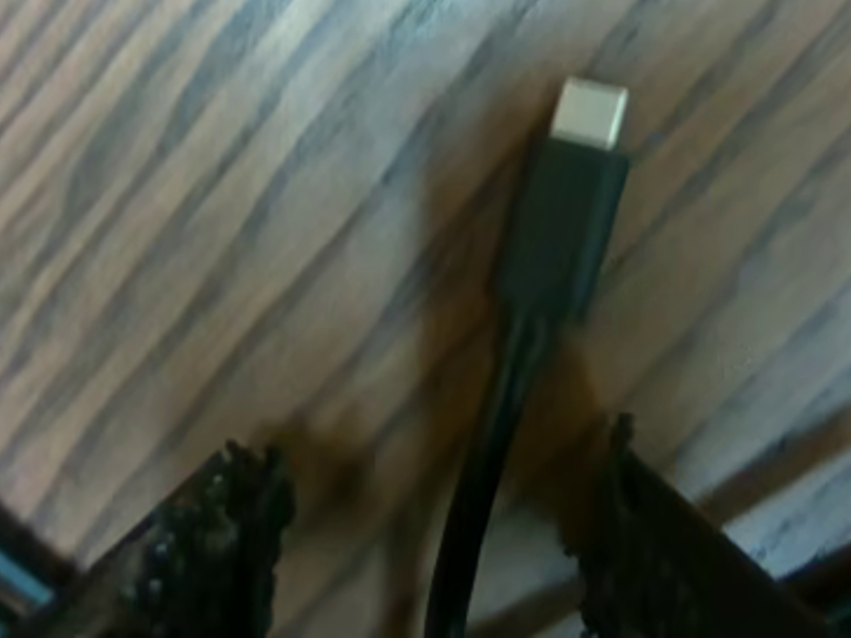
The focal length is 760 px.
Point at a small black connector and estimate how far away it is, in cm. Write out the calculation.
Position in the image: (561, 219)
Edge pixels: (534, 314), (600, 84)
Size in pixels = sqrt((600 - 534)^2 + (314 - 84)^2) = 239 px
Physical size: about 2.9 cm
Distance from the camera = focal length * physical size / size in pixels = 760 * 2.9 / 239 = 9.2 cm
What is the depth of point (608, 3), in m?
0.09
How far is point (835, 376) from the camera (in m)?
0.10
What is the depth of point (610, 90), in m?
0.09
